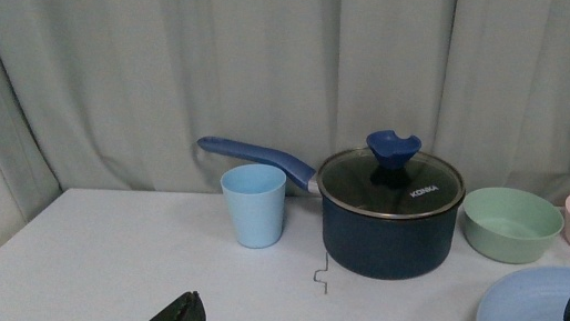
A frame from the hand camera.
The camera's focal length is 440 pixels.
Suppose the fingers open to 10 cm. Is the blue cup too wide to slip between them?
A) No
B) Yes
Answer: A
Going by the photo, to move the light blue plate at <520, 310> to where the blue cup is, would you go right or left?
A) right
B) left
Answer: B
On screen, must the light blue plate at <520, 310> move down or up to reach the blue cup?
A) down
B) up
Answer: B
